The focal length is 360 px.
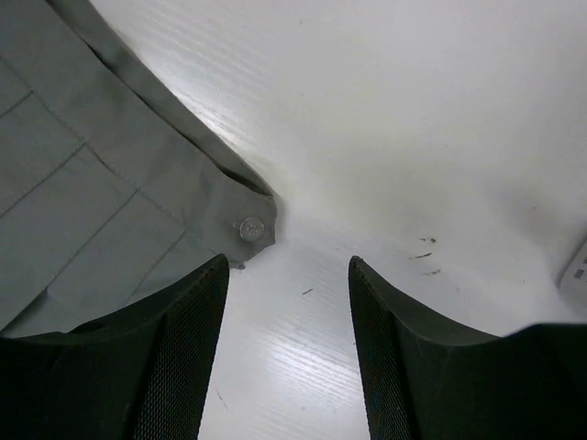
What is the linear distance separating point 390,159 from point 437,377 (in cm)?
18.8

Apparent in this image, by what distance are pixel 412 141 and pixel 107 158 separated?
0.184 meters

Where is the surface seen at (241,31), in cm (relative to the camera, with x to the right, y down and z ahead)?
(-3.5, -10.9, 20.9)

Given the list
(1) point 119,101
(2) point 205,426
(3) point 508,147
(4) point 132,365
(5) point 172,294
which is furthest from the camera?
(2) point 205,426

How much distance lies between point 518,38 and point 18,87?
293mm

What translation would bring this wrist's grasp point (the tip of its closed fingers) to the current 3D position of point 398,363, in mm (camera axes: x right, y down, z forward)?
(25, 10, -78)

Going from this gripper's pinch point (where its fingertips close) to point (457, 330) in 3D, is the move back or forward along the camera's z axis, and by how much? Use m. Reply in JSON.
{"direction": "back", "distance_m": 0.075}

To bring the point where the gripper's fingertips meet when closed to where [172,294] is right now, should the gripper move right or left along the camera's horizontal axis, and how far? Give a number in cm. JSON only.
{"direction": "left", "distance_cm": 3.0}

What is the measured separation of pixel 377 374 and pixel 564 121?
0.225 metres

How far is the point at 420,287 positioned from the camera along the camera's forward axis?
0.794ft

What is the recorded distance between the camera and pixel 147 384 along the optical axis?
7.2cm

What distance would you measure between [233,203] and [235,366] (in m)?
0.114

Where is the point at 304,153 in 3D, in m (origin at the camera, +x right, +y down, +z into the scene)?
(0.001, -0.039, 0.223)

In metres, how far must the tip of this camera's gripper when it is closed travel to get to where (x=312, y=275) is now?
0.090

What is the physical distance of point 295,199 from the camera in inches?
8.96

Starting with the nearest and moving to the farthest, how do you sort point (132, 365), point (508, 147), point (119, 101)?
point (132, 365), point (119, 101), point (508, 147)

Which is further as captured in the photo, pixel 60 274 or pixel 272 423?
pixel 272 423

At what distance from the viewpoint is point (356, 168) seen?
0.742 feet

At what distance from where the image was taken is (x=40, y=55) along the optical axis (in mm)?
196

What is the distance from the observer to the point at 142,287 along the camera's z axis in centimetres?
22.5

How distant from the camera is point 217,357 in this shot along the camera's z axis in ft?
0.797

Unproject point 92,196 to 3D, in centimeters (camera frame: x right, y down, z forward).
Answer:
(-12.5, -1.2, 21.3)

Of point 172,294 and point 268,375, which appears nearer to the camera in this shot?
point 172,294

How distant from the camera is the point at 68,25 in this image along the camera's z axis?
0.644ft

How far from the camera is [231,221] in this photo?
22.0cm

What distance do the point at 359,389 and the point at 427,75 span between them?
8.41 inches
